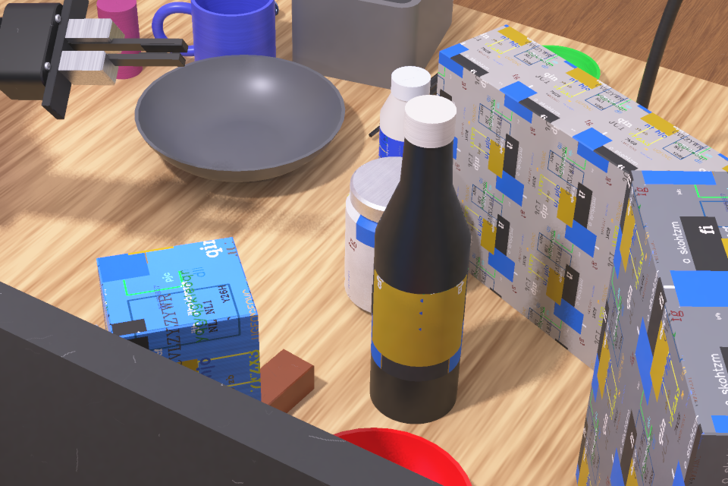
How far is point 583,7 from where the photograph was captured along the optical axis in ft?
8.948

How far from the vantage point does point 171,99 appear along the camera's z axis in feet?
3.838

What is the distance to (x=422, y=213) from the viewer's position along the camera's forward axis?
815 mm

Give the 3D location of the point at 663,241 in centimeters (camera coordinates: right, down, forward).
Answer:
(14.9, -0.1, 68.0)

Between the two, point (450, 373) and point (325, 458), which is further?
point (450, 373)

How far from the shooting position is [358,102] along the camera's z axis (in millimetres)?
1216

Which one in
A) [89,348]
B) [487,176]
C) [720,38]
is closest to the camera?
[89,348]

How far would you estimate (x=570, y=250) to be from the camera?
0.924 meters

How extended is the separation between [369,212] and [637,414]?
29.4 cm

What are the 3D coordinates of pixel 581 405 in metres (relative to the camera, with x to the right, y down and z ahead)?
(0.148, 0.111, 0.929)

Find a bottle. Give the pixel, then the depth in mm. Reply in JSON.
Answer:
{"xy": [420, 274], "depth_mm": 830}

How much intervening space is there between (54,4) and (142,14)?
0.452m

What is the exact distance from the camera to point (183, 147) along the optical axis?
1146 mm

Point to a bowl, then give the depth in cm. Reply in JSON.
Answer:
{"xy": [240, 117], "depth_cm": 118.6}

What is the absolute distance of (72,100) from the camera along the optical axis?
1.208m

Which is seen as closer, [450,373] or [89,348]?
[89,348]

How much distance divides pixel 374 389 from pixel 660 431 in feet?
0.978

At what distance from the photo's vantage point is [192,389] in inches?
19.21

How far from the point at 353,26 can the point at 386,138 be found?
18.4 cm
